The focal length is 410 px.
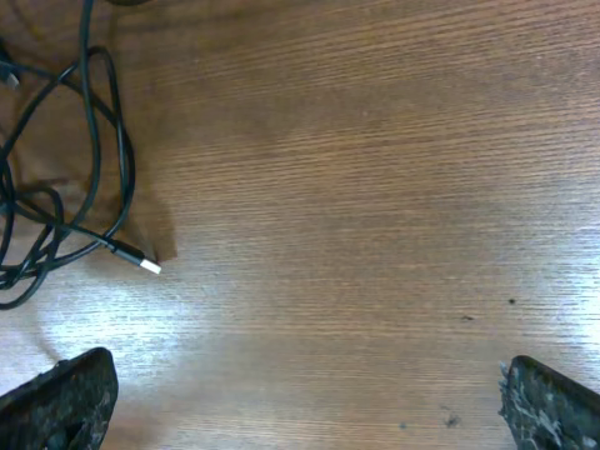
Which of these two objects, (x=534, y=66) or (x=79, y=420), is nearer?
(x=79, y=420)

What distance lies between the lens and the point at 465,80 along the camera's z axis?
0.18m

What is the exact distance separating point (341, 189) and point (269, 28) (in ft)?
0.29

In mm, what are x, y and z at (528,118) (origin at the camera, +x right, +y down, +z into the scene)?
(103, -48, 178)

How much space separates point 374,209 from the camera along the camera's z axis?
8.19 inches

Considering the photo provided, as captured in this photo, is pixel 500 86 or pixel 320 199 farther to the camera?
pixel 320 199

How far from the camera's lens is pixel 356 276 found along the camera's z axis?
0.722 feet

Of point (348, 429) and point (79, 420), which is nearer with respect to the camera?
point (79, 420)

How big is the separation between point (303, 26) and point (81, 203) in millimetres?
172

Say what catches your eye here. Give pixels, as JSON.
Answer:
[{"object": "cables", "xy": [4, 214]}]

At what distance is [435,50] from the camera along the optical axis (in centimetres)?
18.2

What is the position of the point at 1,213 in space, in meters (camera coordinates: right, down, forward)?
(-0.200, -0.008, 0.277)

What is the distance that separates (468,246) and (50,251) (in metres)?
0.25

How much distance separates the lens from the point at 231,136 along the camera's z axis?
219mm

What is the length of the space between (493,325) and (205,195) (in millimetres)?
170

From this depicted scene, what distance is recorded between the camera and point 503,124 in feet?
0.60

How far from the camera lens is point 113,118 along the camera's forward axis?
236 millimetres

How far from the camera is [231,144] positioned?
0.723 feet
